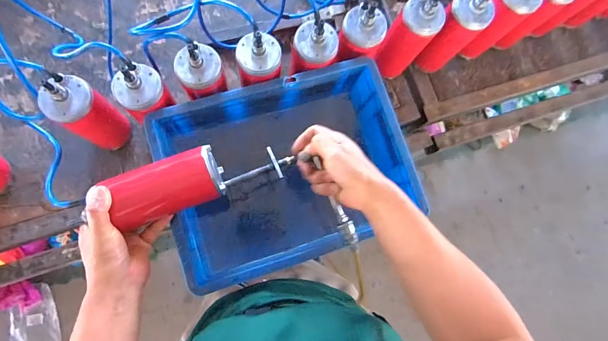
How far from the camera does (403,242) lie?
0.419 meters

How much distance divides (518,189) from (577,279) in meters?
0.454

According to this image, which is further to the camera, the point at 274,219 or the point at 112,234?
the point at 274,219

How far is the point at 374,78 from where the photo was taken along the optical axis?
55.5 centimetres

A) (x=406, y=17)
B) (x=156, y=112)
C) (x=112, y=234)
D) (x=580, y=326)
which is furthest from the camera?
(x=580, y=326)

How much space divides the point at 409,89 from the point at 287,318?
561 millimetres

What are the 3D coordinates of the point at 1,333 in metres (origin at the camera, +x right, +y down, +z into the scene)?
(-1.230, 0.662, 1.226)

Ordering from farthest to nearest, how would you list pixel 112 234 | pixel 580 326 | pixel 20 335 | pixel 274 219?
pixel 580 326, pixel 20 335, pixel 274 219, pixel 112 234

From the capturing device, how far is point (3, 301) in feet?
3.660

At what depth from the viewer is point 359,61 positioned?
55.4 centimetres

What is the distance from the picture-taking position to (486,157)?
1546 mm

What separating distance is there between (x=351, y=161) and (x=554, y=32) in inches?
29.38

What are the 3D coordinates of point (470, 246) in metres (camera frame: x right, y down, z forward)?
(0.722, 0.329, 1.404)

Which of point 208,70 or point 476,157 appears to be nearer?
point 208,70

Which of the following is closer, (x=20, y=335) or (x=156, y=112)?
(x=156, y=112)

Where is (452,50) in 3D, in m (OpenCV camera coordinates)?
(0.310, -0.252, 0.681)

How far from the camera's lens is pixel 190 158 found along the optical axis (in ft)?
1.571

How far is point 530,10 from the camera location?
60.0 cm

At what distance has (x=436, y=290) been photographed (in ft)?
1.299

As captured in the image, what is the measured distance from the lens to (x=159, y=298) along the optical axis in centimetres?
130.7

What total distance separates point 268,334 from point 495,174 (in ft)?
5.078

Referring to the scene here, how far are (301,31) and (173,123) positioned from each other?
269 millimetres

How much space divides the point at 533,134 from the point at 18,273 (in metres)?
1.985
